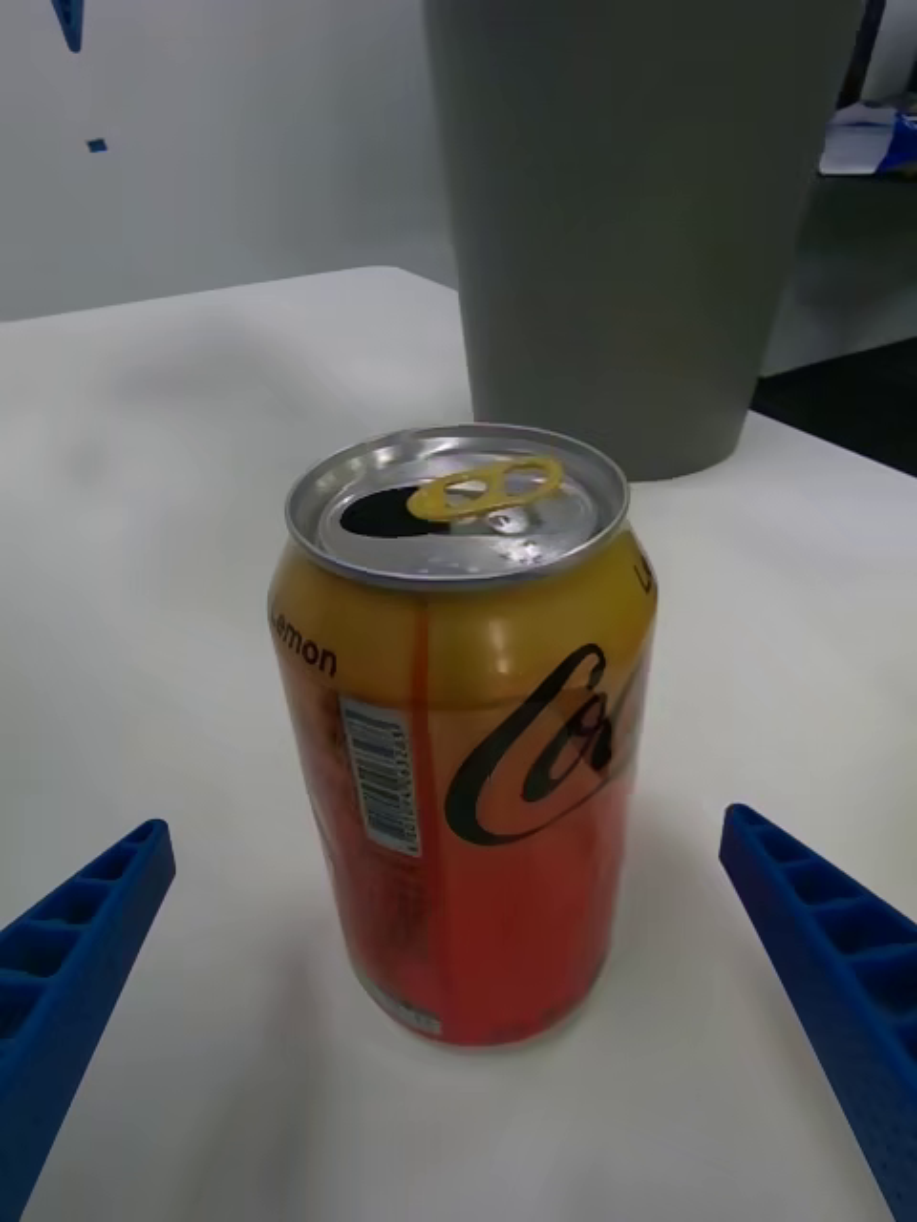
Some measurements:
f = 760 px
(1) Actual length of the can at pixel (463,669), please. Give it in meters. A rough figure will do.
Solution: roughly 0.13 m
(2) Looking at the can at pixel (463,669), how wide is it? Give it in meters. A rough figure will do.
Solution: roughly 0.06 m
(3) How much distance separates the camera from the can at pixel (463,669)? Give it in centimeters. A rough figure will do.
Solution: roughly 10 cm
